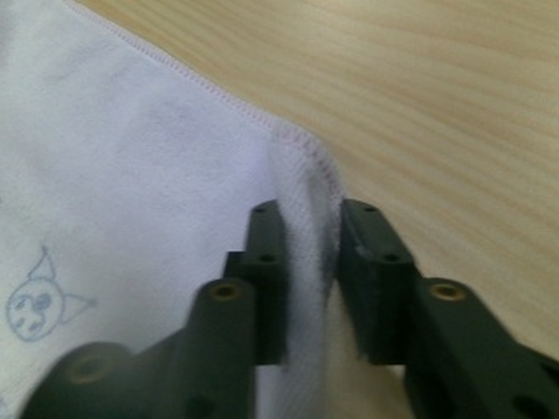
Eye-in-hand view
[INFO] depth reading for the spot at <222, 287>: 2.8 inches
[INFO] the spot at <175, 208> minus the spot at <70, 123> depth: -1.2 inches
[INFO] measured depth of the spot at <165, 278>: 4.2 inches
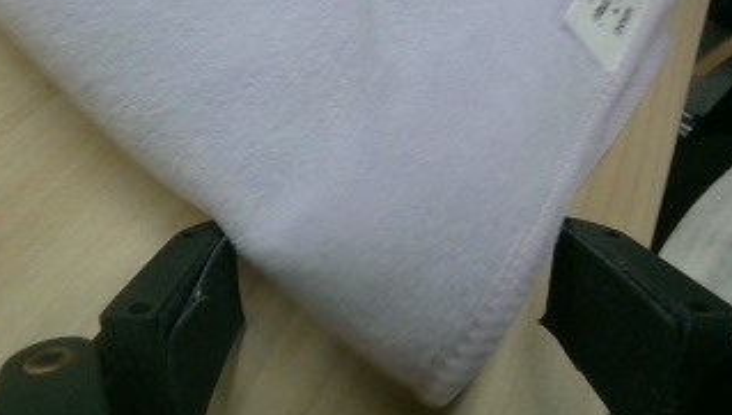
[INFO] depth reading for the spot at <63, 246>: 4.0 inches
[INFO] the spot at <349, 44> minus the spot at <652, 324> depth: 1.4 inches
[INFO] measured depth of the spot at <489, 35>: 4.8 inches
